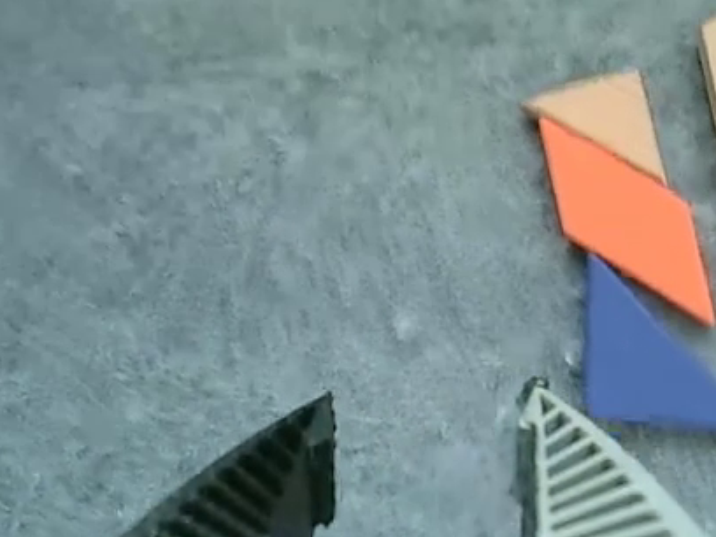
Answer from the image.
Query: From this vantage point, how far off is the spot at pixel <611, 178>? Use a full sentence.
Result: The camera's distance to the spot at pixel <611, 178> comes out to 22.8 cm.
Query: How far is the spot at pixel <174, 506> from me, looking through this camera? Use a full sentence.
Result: The image puts the spot at pixel <174, 506> at a depth of 10.0 cm.
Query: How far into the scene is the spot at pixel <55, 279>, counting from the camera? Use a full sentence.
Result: The camera's distance to the spot at pixel <55, 279> comes out to 28.1 cm.
